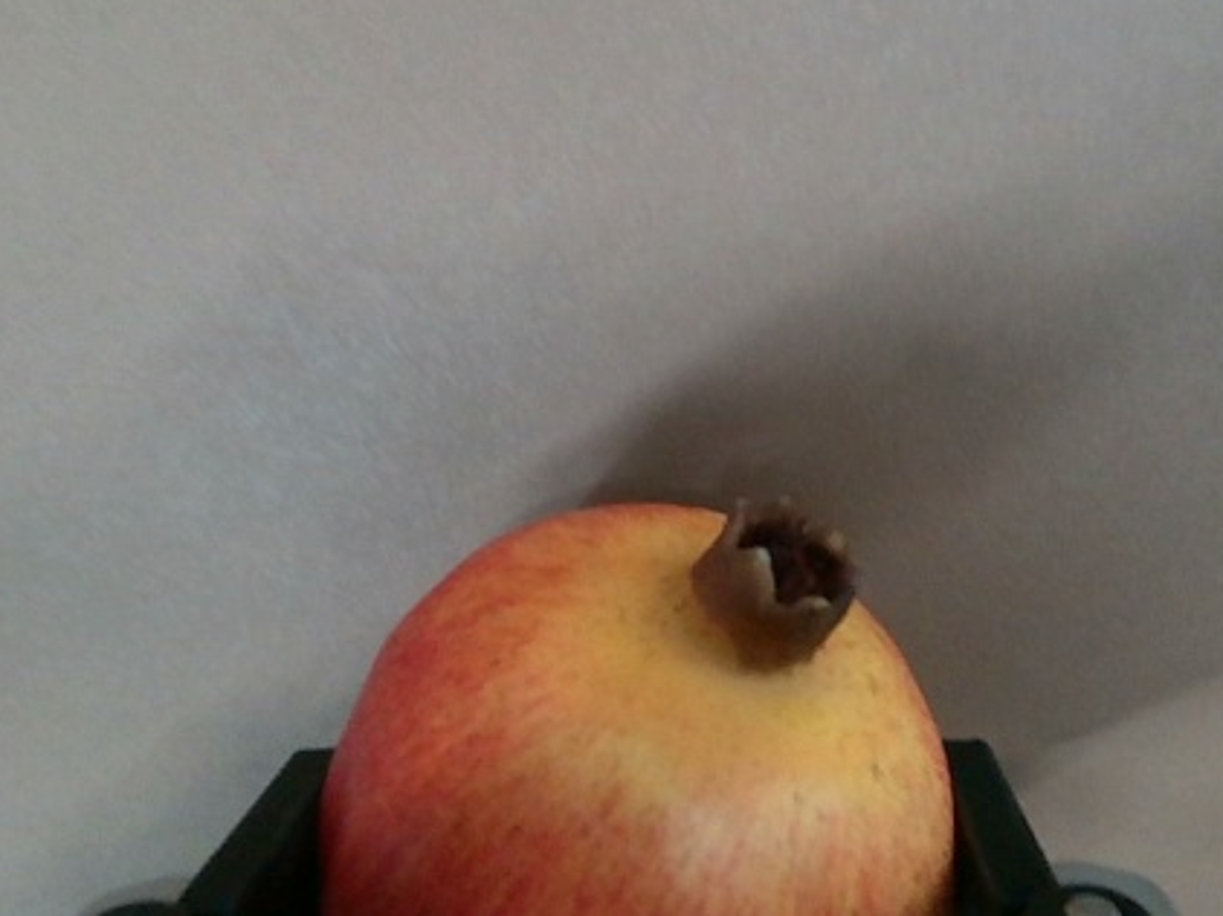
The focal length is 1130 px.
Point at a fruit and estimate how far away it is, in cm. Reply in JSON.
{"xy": [641, 824], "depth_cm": 10.6}
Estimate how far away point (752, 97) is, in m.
0.151
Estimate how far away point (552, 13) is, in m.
0.151
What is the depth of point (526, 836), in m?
0.106
